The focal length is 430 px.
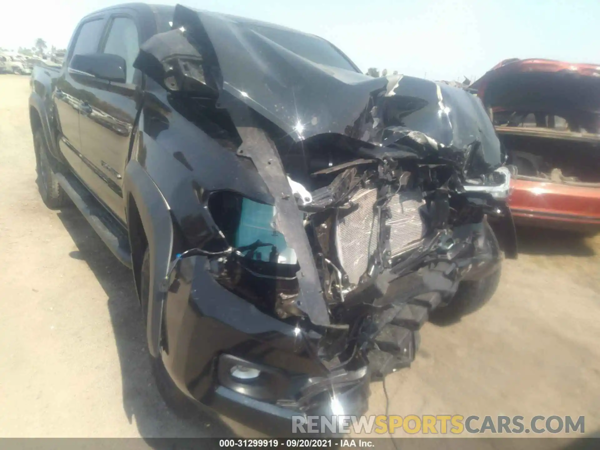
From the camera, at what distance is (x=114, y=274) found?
128 inches

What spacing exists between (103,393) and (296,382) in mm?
1206

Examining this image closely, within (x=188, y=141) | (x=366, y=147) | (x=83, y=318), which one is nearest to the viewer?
(x=188, y=141)

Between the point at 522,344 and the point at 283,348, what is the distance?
2180 mm

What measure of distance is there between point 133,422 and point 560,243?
465 centimetres

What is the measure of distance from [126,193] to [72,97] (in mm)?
1697

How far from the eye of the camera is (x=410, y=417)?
222 centimetres

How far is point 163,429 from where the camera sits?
79.0 inches

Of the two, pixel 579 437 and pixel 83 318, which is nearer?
pixel 579 437

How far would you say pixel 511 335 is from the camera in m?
2.99

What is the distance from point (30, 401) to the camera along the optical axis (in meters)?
2.06

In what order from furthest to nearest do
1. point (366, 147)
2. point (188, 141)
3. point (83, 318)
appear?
1. point (83, 318)
2. point (366, 147)
3. point (188, 141)

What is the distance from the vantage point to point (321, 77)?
208cm

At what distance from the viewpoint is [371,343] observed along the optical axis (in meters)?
1.76

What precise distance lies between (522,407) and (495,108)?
14.3 feet

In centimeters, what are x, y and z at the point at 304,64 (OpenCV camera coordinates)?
(2, -79, 211)

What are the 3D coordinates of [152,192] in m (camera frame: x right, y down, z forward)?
(-0.62, -0.14, 1.79)

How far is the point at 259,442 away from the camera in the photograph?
198 centimetres

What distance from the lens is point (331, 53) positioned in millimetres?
3391

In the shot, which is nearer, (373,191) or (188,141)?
(188,141)

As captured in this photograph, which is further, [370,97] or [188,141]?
[370,97]

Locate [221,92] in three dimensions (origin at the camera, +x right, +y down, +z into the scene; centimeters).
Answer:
(-34, -57, 183)

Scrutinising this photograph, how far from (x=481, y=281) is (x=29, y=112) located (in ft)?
15.7
